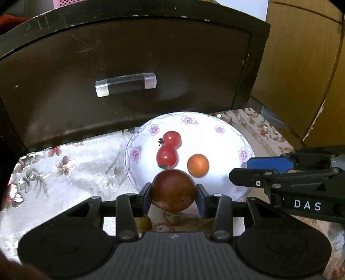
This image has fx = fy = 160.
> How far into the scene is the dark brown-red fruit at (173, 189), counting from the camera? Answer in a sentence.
The dark brown-red fruit at (173, 189) lies at roughly 125 mm from the camera.
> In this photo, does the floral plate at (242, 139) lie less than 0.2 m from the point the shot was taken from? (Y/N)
N.
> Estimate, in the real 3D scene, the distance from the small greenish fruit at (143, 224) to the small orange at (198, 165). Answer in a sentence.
In the real scene, the small greenish fruit at (143, 224) and the small orange at (198, 165) are separated by 101 mm, point to point.
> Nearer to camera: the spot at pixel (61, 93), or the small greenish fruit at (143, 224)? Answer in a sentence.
Of the two, the spot at pixel (61, 93) and the small greenish fruit at (143, 224), the one nearest the camera is the small greenish fruit at (143, 224).
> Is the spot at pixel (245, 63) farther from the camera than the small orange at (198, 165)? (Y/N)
Y.
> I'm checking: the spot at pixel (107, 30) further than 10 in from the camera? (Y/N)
N.
